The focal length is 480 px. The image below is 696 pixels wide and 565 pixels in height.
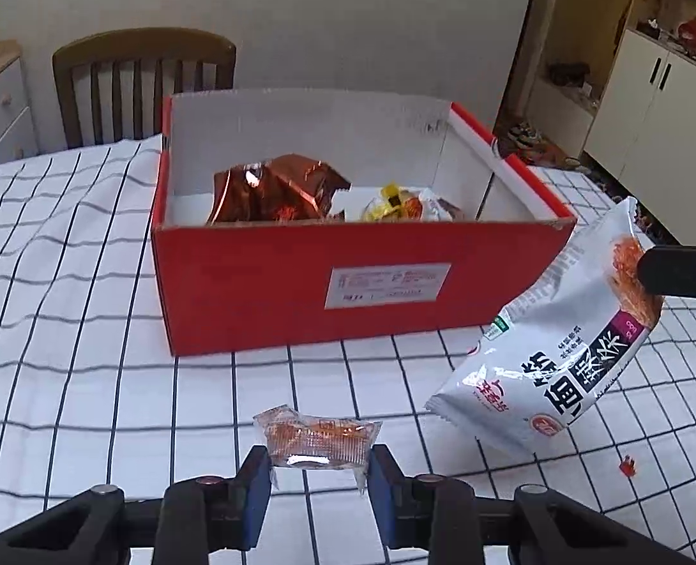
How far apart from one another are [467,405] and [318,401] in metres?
0.112

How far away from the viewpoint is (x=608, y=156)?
7.423ft

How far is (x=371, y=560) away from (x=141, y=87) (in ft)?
3.704

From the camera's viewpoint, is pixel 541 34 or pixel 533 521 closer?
pixel 533 521

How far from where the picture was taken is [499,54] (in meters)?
1.195

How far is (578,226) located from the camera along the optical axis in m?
0.533

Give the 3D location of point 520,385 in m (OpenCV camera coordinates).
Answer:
(0.079, 0.045, 0.204)

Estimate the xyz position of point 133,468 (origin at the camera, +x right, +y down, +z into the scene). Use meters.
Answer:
(-0.123, 0.104, 0.238)

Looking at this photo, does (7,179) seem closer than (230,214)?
No

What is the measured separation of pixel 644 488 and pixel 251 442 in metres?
0.280

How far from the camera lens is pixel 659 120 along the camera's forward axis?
1882 millimetres

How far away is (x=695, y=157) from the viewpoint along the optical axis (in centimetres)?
171.3

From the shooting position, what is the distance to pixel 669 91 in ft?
5.834

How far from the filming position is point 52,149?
3.438 ft

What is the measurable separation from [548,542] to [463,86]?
1.358 m

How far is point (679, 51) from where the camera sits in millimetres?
1724

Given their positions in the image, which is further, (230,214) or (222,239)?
(230,214)
